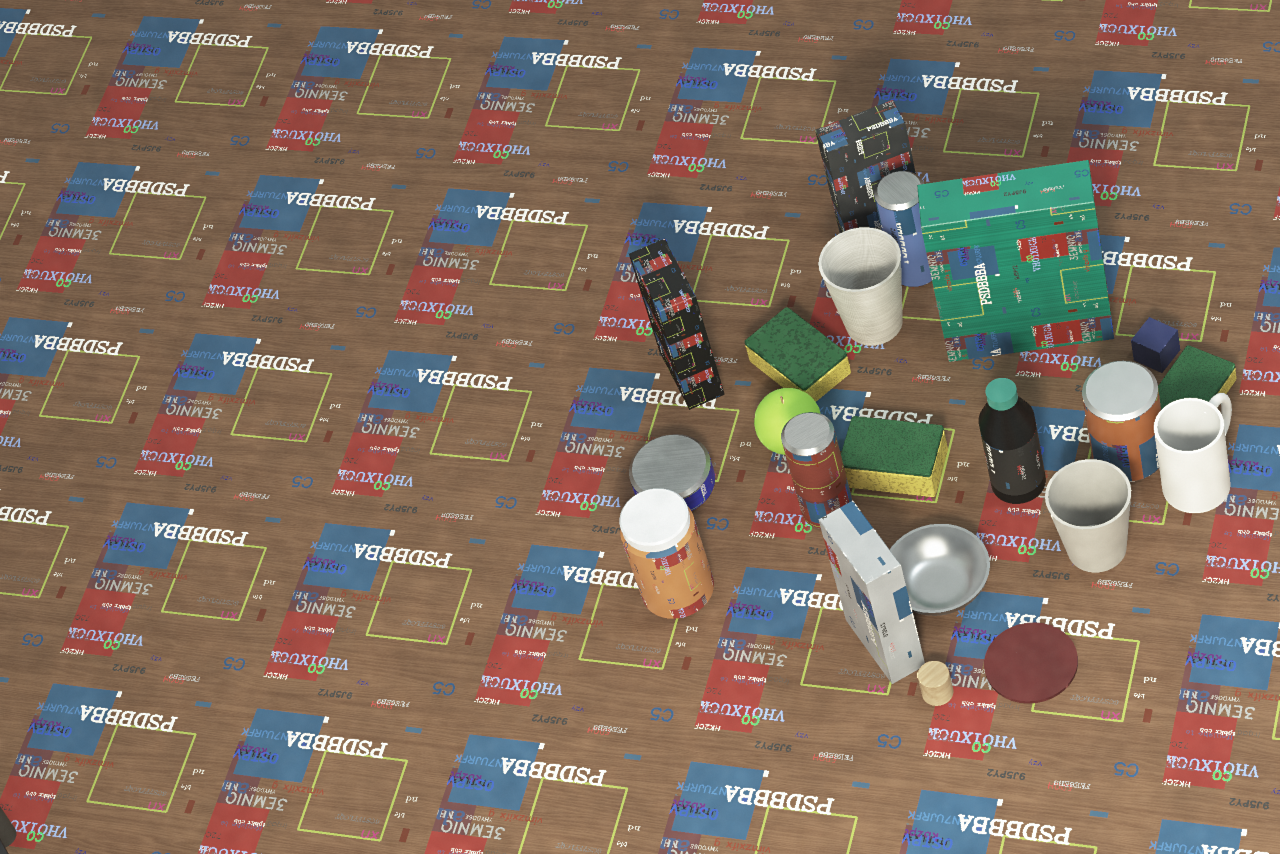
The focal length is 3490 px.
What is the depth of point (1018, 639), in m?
3.391
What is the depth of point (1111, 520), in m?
3.346
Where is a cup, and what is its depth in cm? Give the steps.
Location: (865, 283)
Edges: (858, 228), (863, 344)
Size in the image = sqrt((863 - 858)**2 + (344 - 228)**2) = 116 px
Physical size ~ 12.2 cm
Depth = focal length * physical size / size in the image = 3490 * 12.2 / 116 = 367.1 cm
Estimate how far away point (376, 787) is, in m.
3.441
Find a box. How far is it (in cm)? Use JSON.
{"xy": [677, 323], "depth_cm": 354.0}
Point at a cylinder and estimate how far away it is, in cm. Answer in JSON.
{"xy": [935, 683], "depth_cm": 334.4}
